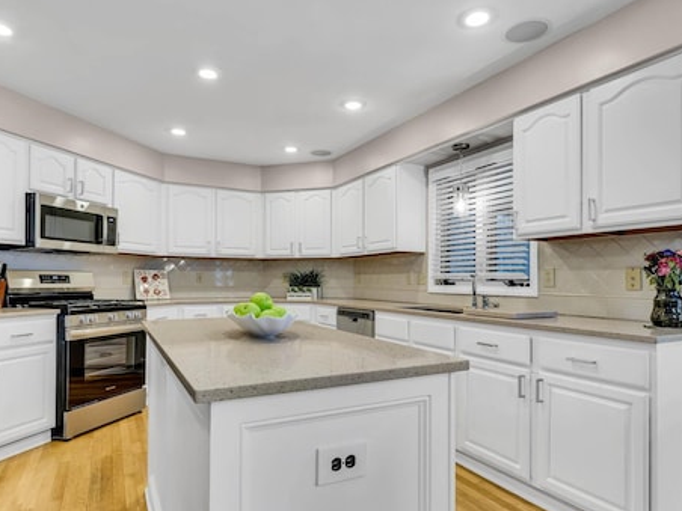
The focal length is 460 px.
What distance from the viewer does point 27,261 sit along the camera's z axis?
11.7 ft

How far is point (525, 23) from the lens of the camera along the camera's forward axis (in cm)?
237

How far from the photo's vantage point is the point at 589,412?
2.03 m

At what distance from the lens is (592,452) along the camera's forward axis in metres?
2.01

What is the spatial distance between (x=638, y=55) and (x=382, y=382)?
6.63ft

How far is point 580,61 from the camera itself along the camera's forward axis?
2.41 metres

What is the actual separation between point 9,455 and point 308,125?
3.17m

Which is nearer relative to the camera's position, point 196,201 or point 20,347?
point 20,347

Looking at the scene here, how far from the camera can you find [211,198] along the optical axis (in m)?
4.88

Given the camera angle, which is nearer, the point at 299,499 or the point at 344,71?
the point at 299,499

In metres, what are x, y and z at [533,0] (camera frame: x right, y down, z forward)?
(0.89, -1.18, 2.19)

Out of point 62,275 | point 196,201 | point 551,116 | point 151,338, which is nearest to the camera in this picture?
point 151,338

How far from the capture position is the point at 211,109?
3520 millimetres

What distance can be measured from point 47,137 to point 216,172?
1767mm

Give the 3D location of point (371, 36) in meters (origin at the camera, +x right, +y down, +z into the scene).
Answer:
(0.16, -1.18, 2.52)

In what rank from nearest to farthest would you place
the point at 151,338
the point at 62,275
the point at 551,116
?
1. the point at 151,338
2. the point at 551,116
3. the point at 62,275

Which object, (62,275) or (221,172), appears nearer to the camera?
(62,275)

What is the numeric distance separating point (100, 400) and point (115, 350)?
37 cm

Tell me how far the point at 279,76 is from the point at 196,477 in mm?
2556

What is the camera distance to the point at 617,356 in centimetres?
193

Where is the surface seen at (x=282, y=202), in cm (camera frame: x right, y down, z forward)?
(-65, -58, 509)

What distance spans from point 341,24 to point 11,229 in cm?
259

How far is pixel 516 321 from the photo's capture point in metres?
2.35
